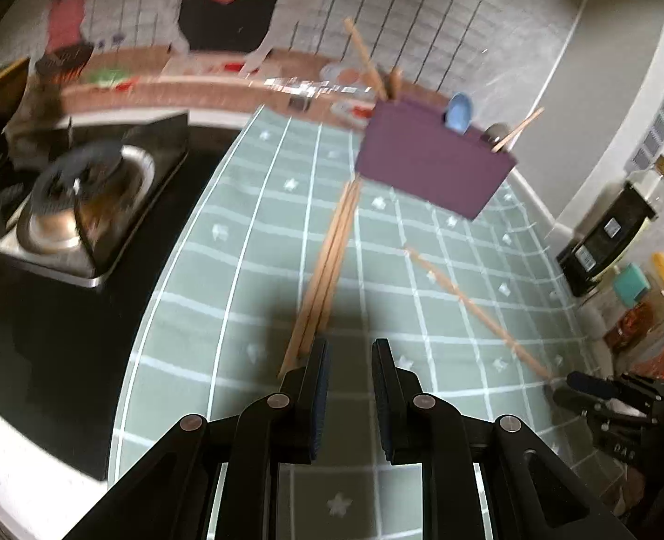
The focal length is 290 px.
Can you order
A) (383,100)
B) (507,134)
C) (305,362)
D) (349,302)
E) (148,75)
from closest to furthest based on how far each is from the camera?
(305,362) → (349,302) → (383,100) → (507,134) → (148,75)

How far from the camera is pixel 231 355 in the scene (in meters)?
0.167

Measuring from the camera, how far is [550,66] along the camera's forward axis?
0.969ft

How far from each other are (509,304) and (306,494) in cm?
26.8

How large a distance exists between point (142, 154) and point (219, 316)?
9.34 inches

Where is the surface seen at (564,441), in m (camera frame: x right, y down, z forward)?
(0.216, 0.163, 0.165)

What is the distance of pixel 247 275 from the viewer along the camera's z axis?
210mm

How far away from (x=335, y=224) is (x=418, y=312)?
113 mm

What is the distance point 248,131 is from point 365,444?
0.369 metres

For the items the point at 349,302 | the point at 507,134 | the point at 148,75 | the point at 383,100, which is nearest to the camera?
the point at 349,302

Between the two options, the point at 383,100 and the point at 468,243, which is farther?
the point at 468,243

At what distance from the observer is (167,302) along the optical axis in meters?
0.170

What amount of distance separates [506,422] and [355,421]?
0.383 ft

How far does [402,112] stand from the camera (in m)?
0.273

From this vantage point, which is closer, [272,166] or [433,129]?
[433,129]

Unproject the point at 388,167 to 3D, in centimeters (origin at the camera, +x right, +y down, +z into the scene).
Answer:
(6.8, -12.5, 33.0)

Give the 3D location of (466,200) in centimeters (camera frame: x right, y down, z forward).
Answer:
(17.2, -9.1, 33.4)

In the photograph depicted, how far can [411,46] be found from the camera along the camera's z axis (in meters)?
0.325

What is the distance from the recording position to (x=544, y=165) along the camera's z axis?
0.356 m

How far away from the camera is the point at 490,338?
228 millimetres

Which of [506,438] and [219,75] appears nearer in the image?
[506,438]

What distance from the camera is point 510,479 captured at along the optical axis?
1.68 inches

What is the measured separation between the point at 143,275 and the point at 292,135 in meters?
0.285
